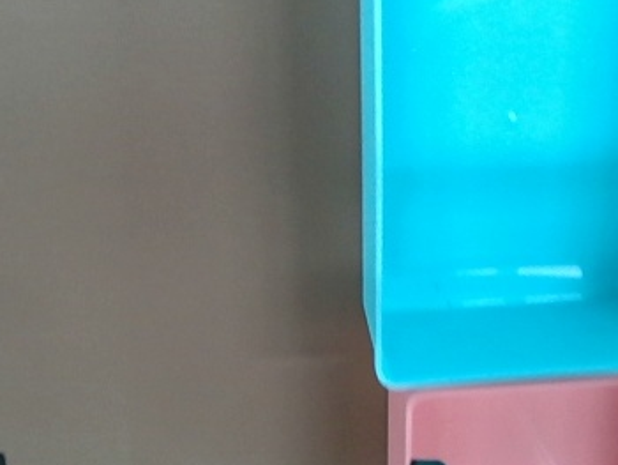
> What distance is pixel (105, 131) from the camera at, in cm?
49.0 cm
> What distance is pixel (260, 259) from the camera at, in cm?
53.0 cm
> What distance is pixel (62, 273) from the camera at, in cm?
51.6 cm
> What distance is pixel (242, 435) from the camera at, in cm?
57.2 cm
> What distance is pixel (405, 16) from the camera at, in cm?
48.9 cm
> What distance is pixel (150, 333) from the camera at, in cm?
53.8 cm
